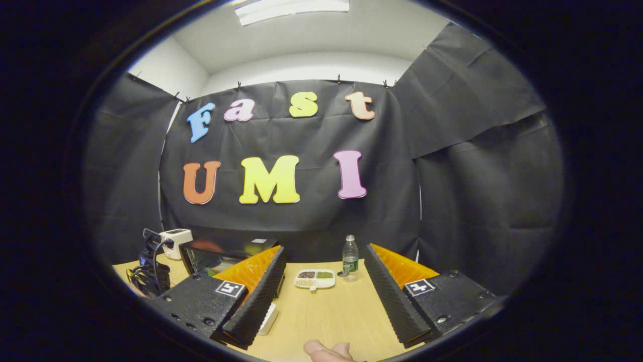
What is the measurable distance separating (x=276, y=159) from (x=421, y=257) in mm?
1090

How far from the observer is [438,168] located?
2.219 ft

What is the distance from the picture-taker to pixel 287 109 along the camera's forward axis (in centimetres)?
94.7

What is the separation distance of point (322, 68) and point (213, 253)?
1.617 meters

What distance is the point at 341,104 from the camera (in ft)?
3.207

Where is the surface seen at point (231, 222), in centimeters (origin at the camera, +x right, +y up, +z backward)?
(-52.8, -25.4, -81.0)

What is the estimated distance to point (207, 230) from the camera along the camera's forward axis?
0.752 metres

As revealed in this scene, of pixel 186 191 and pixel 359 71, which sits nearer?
pixel 186 191

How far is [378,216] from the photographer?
863 mm

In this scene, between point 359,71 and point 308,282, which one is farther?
point 359,71

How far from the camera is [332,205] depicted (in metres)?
0.852

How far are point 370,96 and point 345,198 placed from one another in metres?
0.857

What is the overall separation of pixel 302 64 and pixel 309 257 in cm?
175.3

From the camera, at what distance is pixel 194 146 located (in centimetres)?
80.2

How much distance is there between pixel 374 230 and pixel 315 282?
1.590ft

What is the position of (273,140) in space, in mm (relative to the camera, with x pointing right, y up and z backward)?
(-299, 297, -909)

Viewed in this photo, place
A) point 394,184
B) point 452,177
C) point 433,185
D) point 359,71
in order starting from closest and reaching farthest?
point 452,177 → point 433,185 → point 394,184 → point 359,71

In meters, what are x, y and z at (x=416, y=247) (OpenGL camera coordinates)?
(0.579, -0.442, -0.816)

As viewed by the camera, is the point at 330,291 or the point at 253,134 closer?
the point at 330,291

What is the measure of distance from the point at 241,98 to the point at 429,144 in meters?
1.296

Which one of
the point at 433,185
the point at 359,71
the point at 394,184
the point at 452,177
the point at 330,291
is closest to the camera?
the point at 330,291

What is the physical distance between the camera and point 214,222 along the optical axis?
2.566 ft

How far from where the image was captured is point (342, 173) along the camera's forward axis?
2.905 feet
